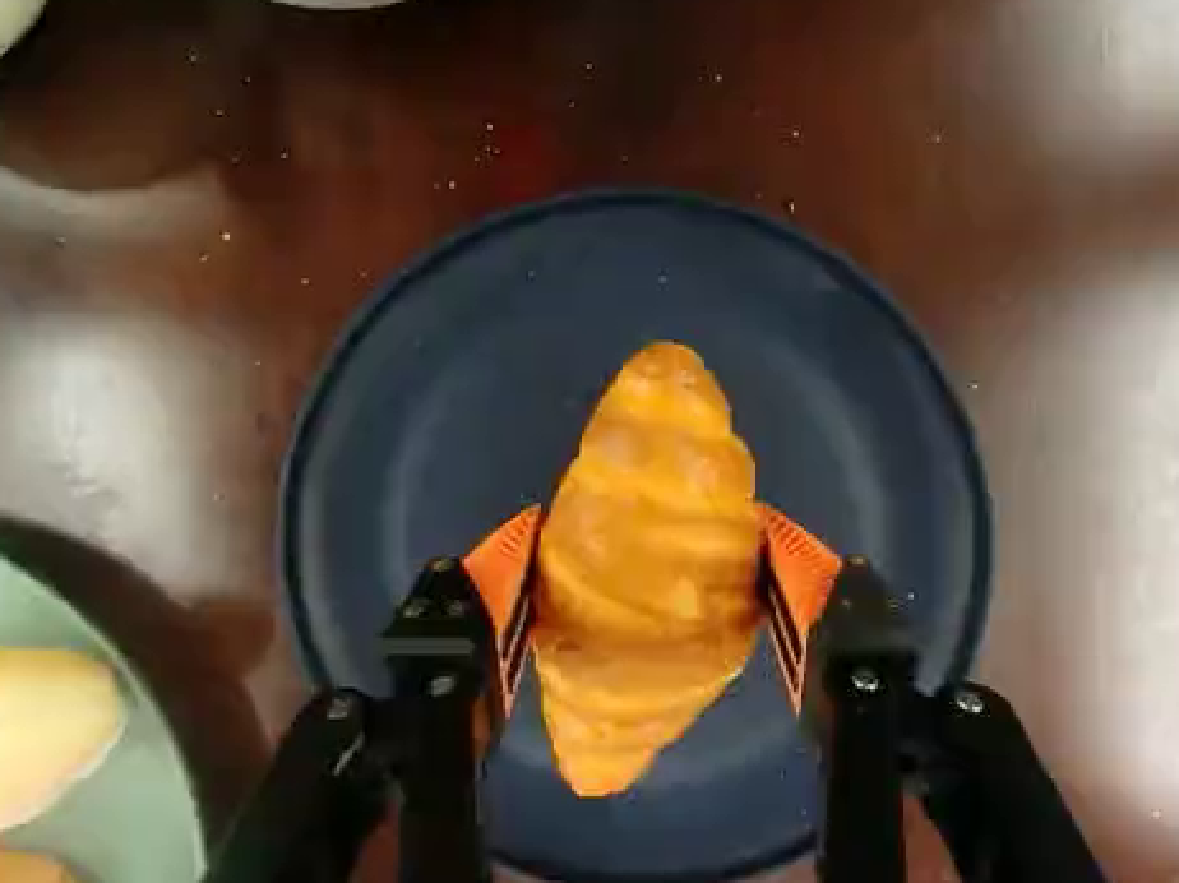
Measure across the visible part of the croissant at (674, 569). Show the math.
Actual size ≈ 5.8 cm
Edges: (540, 566), (757, 572)
Size in pixels = √((757 − 540)² + (572 − 566)²) = 217 px
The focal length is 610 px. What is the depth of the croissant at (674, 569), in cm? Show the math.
Depth = focal length × actual size ÷ size in pixels = 610 × 5.8 ÷ 217 = 16.3 cm
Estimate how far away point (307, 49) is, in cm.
22.3
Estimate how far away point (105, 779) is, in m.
0.246
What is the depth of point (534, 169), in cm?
22.3
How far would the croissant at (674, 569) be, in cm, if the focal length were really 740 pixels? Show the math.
Depth = focal length × actual size ÷ size in pixels = 740 × 5.8 ÷ 217 = 19.8 cm
